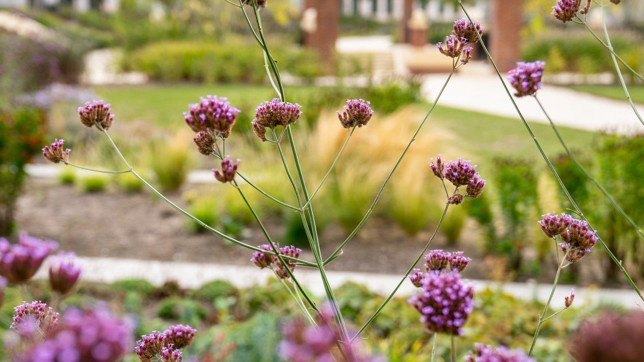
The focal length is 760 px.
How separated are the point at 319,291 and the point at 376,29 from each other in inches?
2095

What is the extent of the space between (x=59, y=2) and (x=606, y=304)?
51.1 m

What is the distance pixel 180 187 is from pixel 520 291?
440 centimetres

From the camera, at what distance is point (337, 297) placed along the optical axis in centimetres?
467

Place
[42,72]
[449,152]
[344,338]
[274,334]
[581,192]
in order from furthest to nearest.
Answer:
[42,72] > [449,152] > [581,192] > [274,334] > [344,338]

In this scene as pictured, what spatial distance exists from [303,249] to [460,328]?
5.79m

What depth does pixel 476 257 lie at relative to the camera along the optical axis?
253 inches

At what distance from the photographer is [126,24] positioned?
3321 cm

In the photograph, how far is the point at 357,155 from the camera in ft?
24.1

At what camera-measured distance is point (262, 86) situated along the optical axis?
19.8 metres

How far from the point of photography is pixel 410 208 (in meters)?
6.73

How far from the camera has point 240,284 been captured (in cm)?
542

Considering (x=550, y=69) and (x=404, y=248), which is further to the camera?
(x=550, y=69)

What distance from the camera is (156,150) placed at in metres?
8.71

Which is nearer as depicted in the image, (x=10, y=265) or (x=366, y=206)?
(x=10, y=265)

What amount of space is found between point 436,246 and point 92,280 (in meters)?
3.11

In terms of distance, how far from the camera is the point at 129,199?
823 cm

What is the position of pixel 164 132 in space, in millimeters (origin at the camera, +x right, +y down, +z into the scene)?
(-2412, -742, 11495)

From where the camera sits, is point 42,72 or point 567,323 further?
point 42,72

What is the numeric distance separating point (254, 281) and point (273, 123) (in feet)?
12.7

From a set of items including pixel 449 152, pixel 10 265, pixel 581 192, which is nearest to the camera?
pixel 10 265

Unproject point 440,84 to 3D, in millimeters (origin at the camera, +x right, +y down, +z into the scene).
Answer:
(3207, -2619, 21104)

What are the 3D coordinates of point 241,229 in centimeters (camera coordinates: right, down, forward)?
(-73, 44, 686)
